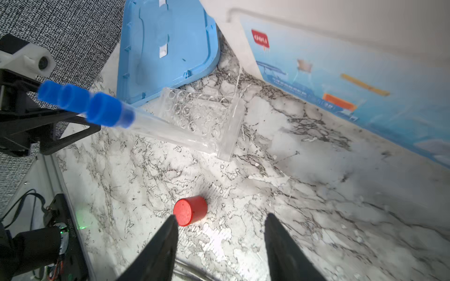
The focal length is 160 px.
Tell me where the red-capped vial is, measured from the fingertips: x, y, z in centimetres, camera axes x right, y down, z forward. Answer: (-3.1, 2.9, 9.0)
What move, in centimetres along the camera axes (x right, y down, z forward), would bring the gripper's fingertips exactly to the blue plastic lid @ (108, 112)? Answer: (-5.5, -6.1, -1.4)
